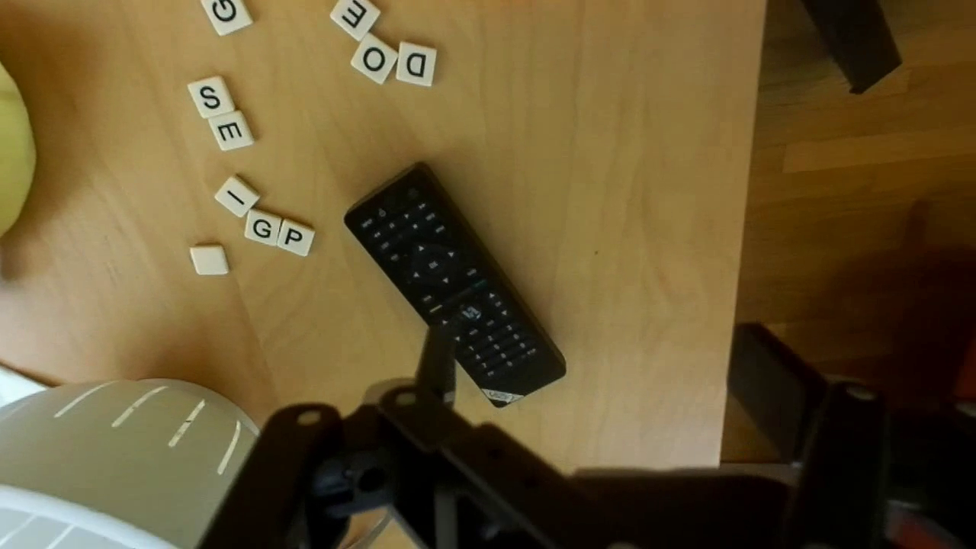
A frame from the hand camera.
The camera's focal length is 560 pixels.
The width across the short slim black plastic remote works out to 55mm.
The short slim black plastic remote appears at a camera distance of 311mm.
